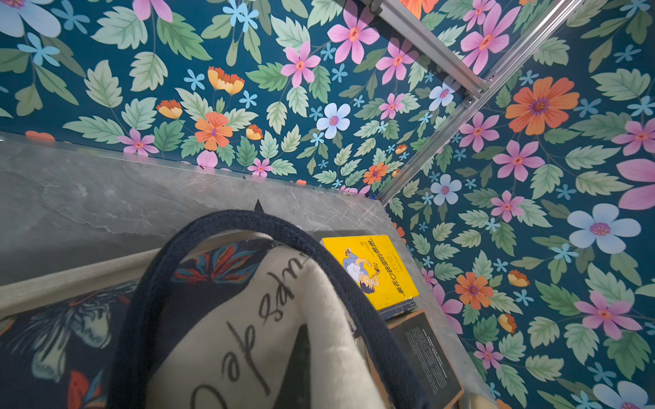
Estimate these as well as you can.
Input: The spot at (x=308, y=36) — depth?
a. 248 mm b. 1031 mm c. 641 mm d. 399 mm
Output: d. 399 mm
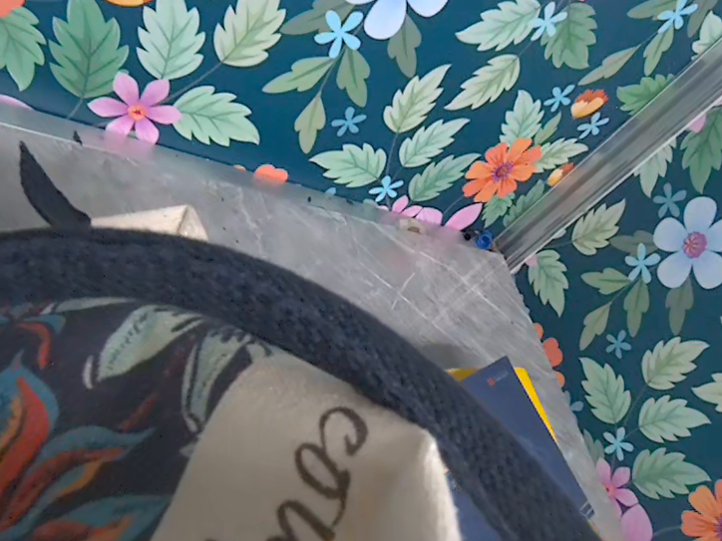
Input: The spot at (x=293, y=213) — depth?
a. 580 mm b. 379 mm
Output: a. 580 mm
